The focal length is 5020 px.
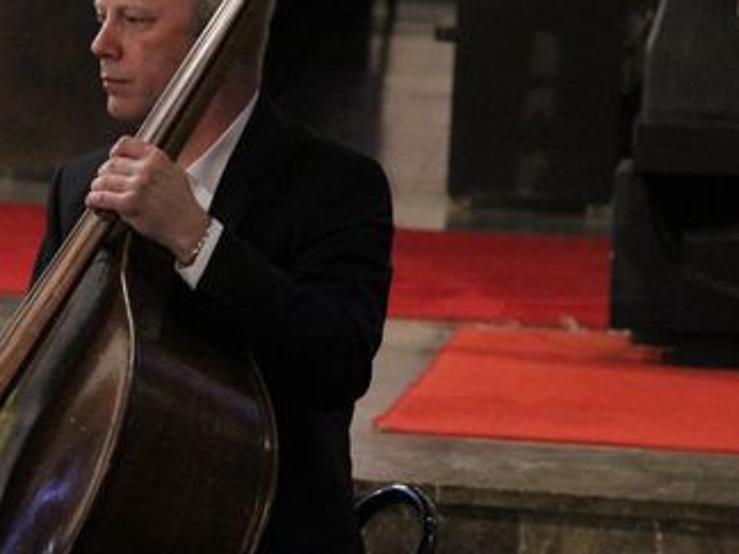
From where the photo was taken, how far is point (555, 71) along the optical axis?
14.8 meters

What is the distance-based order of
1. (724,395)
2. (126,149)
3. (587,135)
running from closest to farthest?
(126,149) → (724,395) → (587,135)

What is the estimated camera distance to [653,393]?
32.9 feet

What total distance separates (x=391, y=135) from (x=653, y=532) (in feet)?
29.2

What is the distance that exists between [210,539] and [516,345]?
503 cm

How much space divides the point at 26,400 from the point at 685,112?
4546mm

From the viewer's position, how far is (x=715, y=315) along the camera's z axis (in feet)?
34.2

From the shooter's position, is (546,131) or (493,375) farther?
(546,131)

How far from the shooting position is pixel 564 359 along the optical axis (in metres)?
10.5

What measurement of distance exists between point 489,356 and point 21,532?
4774 millimetres

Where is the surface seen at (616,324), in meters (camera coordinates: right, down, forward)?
(0.52, 0.10, 10.50)

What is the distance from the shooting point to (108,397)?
5.75 metres

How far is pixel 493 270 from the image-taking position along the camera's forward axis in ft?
41.1

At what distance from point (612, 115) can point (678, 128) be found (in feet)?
14.4

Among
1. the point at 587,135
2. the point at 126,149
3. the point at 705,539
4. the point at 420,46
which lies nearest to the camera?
the point at 126,149

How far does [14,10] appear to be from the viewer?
14.8m

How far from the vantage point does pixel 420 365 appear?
1032 cm

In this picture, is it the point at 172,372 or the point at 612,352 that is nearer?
the point at 172,372

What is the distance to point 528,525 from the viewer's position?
8.45 meters

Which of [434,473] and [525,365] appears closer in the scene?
[434,473]

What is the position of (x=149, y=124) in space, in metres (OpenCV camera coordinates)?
(-0.25, -0.18, 5.76)

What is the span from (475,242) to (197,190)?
280 inches

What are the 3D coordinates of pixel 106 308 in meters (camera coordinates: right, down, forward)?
(-0.31, 0.04, 5.85)
